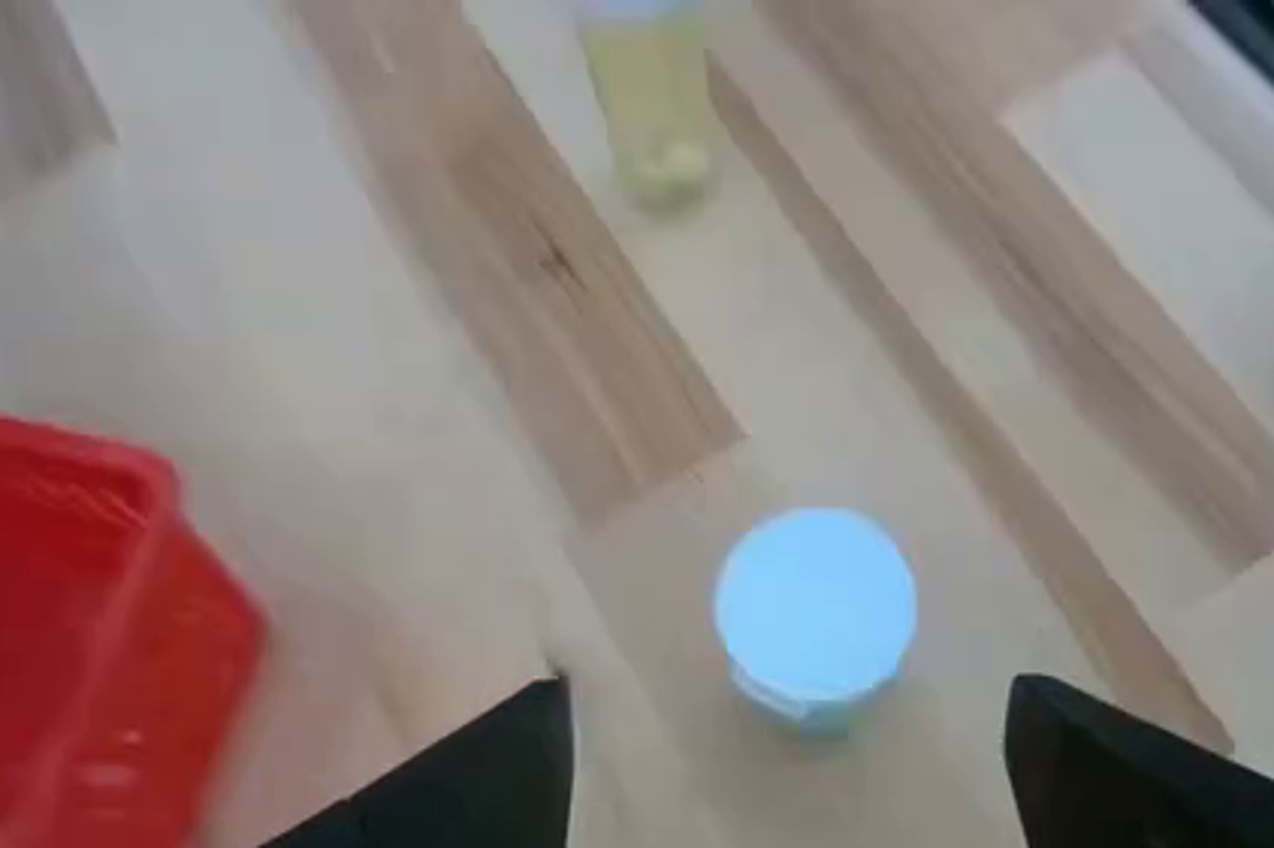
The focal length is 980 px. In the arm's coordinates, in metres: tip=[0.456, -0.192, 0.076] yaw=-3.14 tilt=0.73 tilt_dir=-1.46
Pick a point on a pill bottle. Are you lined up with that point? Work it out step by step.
Pill bottle: pixel (816, 614)
Spot straight below the gripper: (808, 808)
Offset right in the image ≈ 0.002 m
Offset up in the image ≈ 0.017 m
Image right, in the arm's axes = (cos(yaw), sin(yaw)) = (cos(-3.14), sin(-3.14)) = (-1.000, -0.002)
Image up, in the arm's axes = (-sin(yaw), cos(yaw)) = (0.002, -1.000)
Move = offset right × image right + offset up × image up = 0.002 × (-1.000, -0.002) + 0.017 × (0.002, -1.000) = (-0.002, -0.017) m
Target = tip + move = (0.456, -0.192) + (-0.002, -0.017) = (0.454, -0.209) m
Length of the move = √((-0.002)² + (-0.017)²) = 0.017 m
Lined up (within 0.02 m)? 0.017 < 0.02, so yes
